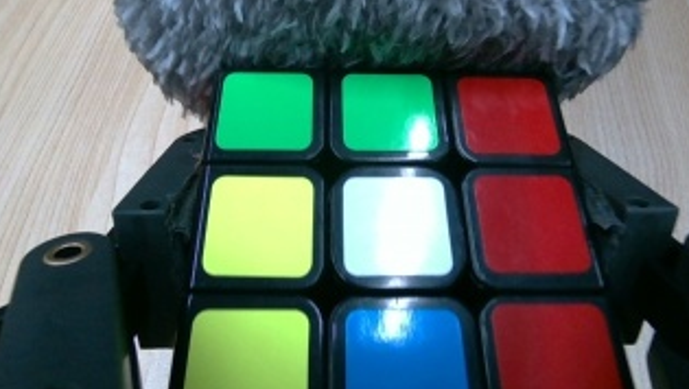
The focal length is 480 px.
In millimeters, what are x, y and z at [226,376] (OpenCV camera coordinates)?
(-16, 24, 65)

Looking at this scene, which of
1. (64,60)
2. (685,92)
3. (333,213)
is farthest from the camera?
(64,60)

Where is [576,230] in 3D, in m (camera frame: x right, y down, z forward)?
(0.035, 0.005, 0.073)

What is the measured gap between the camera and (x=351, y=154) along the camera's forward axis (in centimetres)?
7.9

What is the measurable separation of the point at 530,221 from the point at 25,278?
0.240 feet

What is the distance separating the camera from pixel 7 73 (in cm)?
25.4

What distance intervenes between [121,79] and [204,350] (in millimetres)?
214

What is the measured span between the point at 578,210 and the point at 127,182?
0.188 metres

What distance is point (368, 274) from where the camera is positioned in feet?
0.231

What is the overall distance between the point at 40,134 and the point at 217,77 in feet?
0.630

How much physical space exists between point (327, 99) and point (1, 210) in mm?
198

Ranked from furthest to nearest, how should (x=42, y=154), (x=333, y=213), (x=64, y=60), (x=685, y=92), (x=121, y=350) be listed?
(x=64, y=60)
(x=42, y=154)
(x=685, y=92)
(x=333, y=213)
(x=121, y=350)

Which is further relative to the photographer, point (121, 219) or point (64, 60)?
point (64, 60)

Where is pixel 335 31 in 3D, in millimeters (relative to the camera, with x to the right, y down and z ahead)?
(-1, -28, 79)

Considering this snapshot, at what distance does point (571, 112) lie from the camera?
19.4 cm

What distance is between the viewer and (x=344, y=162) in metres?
0.079

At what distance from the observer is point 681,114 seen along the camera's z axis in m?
0.188

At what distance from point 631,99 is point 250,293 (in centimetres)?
18.9

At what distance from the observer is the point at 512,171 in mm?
77

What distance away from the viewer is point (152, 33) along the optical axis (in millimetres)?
82

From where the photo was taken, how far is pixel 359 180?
77 mm

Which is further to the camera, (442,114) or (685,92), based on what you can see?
(685,92)

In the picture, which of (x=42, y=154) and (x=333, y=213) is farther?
(x=42, y=154)
